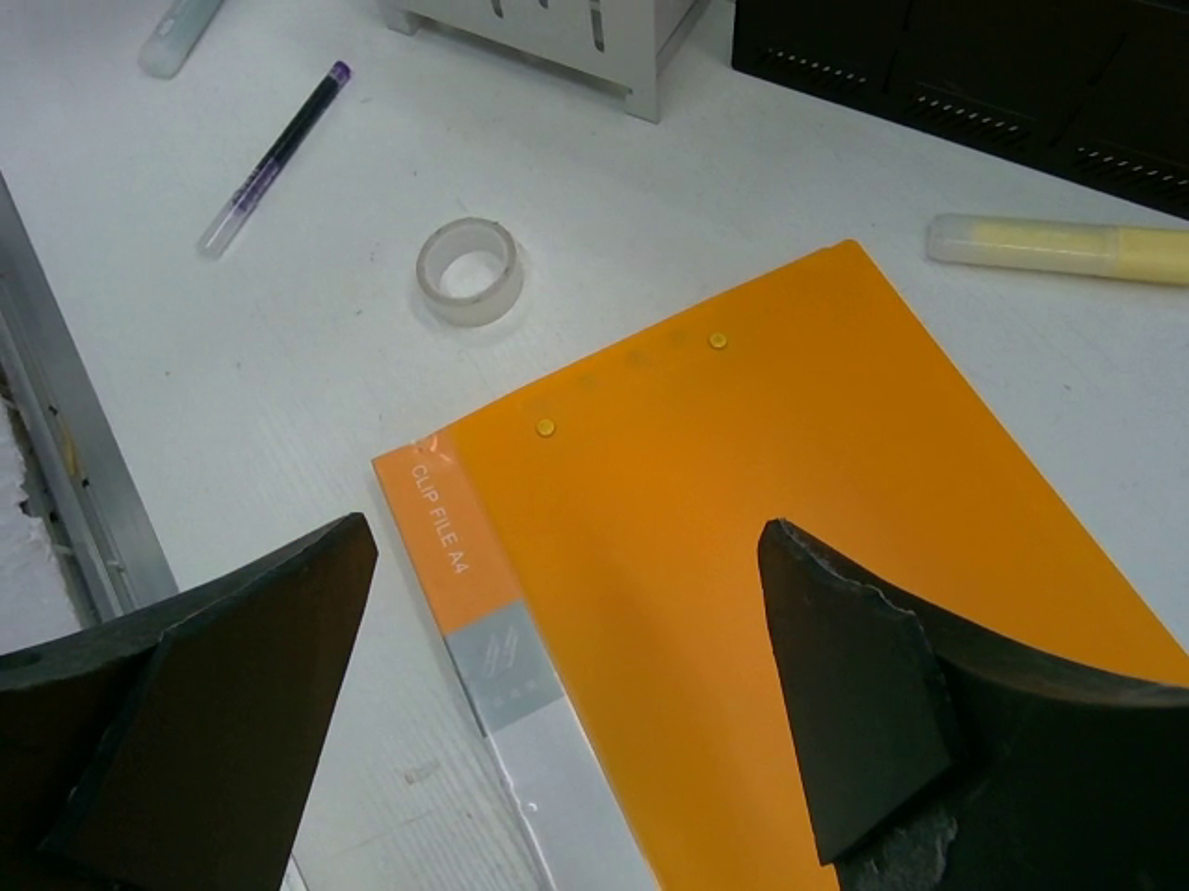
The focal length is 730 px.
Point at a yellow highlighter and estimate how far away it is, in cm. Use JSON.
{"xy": [1059, 247], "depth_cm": 32.2}
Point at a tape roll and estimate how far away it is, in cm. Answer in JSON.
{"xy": [465, 271], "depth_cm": 36.9}
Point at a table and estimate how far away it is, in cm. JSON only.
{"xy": [186, 390], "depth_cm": 36.1}
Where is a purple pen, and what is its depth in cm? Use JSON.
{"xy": [275, 158], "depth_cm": 40.4}
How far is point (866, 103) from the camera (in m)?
0.372
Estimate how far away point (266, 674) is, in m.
0.103
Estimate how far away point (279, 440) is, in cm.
34.5
